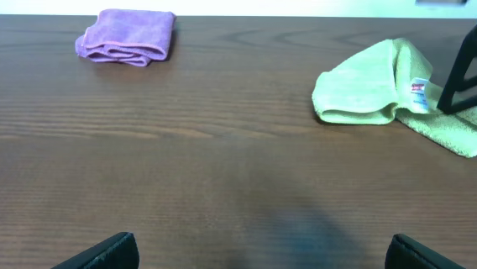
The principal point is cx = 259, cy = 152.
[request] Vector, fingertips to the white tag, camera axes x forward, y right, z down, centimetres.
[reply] (22.3, 18.8, -11.4)
